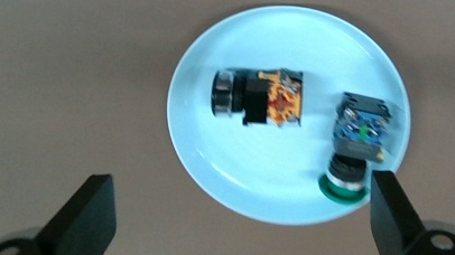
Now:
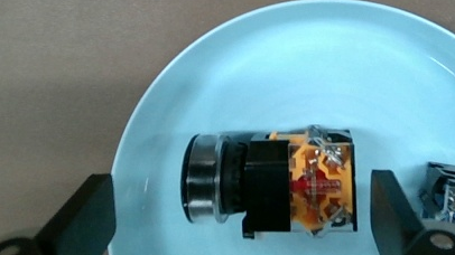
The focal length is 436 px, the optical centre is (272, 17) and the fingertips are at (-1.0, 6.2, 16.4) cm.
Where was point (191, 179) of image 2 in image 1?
[216, 96]
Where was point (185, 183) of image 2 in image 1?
[213, 98]
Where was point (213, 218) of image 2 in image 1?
[227, 115]
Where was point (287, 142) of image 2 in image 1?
[267, 81]
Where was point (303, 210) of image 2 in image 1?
[273, 114]
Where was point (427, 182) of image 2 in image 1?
[341, 104]
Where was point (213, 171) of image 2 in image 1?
[228, 92]
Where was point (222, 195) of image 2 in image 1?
[232, 104]
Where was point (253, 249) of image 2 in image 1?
[248, 133]
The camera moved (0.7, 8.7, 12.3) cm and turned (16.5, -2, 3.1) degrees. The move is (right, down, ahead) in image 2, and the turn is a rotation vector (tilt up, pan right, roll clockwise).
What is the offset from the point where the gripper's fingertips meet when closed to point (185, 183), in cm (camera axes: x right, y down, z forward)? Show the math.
Match in image 1: (213, 98)
Lens distortion: small
Corrected for the turn = (213, 98) rotated by (-16.5, 2, -3.1) degrees = (232, 242)
Disparity in y = 242 - 183 = 59 px
Pixels from centre = 242 - 17 = 225 px
Depth = (focal length × move down - pixels from centre × move ahead) / disparity = (436 × 8.7 - 225 × 12.3) / 59 = (3793.2 - 2767.5) / 59 = 1025.7 / 59 = 17.4 cm
Right of the camera = (x - centre x) × depth / focal length = (185 - 272) × 17.4 / 436 = -3.5 cm
Down from the camera = (y - centre y) × depth / focal length = (183 - 17) × 17.4 / 436 = 6.6 cm
From the fingertips = (right, down, depth) - fingertips = (-3.5, 6.6, 17.4) - (-1.0, 6.2, 16.4) = (-2.5, 0.4, 1.0) cm
Between the fingers? maybe
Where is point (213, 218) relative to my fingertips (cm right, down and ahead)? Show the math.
Match in image 1: (227, 115)
Lens distortion: small
Corrected for the turn = (227, 115) rotated by (-16.5, 2, -3.1) degrees = (248, 262)
Disparity in y = 262 - 218 = 44 px
Pixels from centre = 262 - 17 = 245 px
Depth = (focal length × move down - pixels from centre × move ahead) / disparity = (436 × 8.7 - 245 × 12.3) / 44 = (3793.2 - 3013.5) / 44 = 779.7 / 44 = 17.7 cm
Right of the camera = (x - centre x) × depth / focal length = (213 - 272) × 17.7 / 436 = -2.4 cm
Down from the camera = (y - centre y) × depth / focal length = (218 - 17) × 17.7 / 436 = 8.2 cm
From the fingertips = (right, down, depth) - fingertips = (-2.4, 8.2, 17.7) - (-1.0, 6.2, 16.4) = (-1.4, 2.0, 1.3) cm
Between the fingers? no
